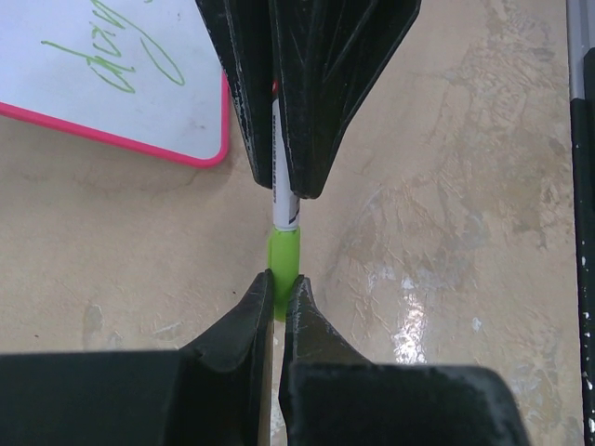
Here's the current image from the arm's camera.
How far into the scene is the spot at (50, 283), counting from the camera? 26.0 centimetres
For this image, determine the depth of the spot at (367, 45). 12.2 centimetres
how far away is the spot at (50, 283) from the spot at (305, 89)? 25.6 centimetres
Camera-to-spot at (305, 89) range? 10.1 centimetres
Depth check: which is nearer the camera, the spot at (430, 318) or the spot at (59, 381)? The spot at (59, 381)
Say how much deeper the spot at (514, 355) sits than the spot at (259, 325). 15.2 centimetres
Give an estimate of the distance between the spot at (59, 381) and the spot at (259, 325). 6.0 centimetres
